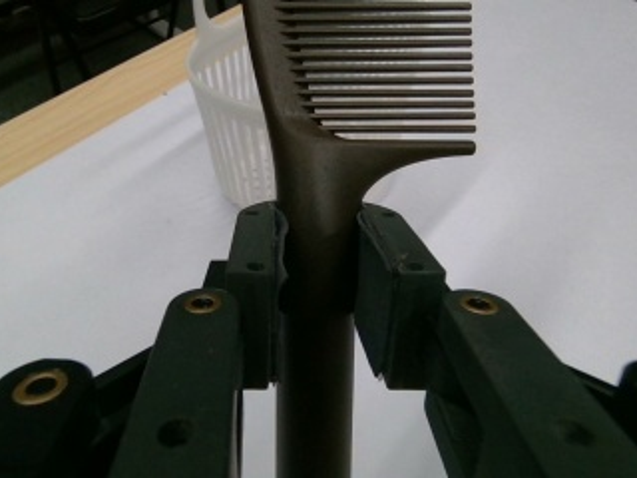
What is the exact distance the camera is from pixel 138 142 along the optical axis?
0.305m

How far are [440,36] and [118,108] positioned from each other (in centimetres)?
33.2

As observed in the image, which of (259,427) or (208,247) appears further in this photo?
(208,247)

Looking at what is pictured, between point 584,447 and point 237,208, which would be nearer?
point 584,447

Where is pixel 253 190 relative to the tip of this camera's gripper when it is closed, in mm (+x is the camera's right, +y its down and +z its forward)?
(-37, -29, 124)

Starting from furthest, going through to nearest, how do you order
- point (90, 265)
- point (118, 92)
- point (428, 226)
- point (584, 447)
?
point (118, 92) → point (428, 226) → point (90, 265) → point (584, 447)

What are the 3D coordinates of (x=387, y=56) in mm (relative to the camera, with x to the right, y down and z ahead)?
(16, -43, 103)

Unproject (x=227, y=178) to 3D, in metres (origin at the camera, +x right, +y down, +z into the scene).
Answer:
(-0.051, -0.034, 0.241)

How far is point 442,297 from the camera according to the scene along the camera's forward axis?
0.077 metres

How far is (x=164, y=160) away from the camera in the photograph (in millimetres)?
295

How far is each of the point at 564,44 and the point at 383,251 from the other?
40.4 cm

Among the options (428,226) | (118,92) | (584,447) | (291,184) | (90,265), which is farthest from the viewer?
(118,92)

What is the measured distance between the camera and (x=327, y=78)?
0.335 feet

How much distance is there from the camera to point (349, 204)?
0.101 m

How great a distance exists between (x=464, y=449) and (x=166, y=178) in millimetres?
260

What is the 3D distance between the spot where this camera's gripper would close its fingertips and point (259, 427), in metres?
0.118

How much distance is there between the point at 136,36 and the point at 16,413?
1.875 m

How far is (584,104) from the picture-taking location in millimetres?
341

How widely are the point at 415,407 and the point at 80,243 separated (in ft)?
0.671

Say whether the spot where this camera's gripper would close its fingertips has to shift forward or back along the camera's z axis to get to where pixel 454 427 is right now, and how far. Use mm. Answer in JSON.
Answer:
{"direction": "back", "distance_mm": 42}

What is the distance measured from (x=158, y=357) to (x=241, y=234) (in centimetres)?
3.7

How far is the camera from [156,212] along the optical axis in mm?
265

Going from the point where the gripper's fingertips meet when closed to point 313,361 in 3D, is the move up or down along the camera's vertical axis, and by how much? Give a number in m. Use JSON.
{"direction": "down", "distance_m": 0.026}

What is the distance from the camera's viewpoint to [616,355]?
0.221 meters

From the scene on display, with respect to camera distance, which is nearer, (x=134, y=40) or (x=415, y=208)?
(x=415, y=208)

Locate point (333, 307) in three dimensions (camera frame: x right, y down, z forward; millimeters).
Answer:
(3, 16, 101)

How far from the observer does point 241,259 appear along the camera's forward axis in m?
0.081
